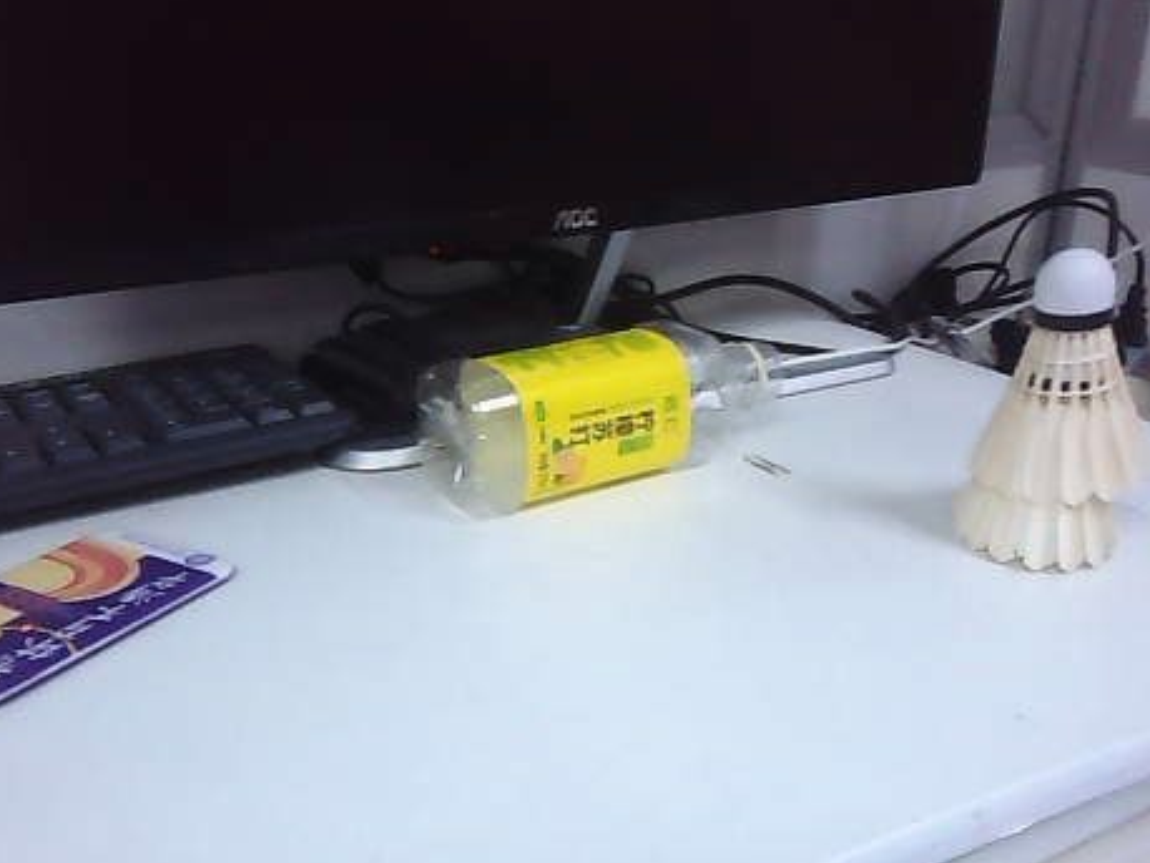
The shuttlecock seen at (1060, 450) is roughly 5.1 centimetres across.
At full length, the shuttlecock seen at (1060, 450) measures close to 9.7 centimetres.
